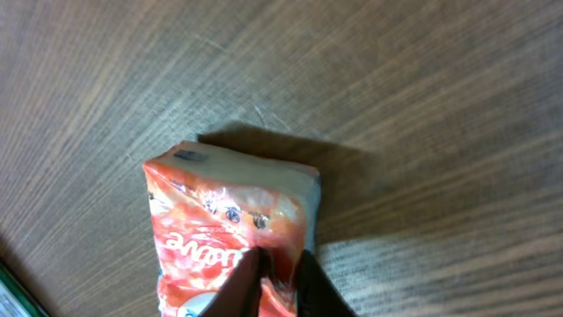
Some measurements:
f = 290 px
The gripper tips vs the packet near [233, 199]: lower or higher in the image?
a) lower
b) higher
a)
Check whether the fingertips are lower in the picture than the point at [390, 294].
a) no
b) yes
a)
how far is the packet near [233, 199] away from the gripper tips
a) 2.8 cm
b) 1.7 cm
a)
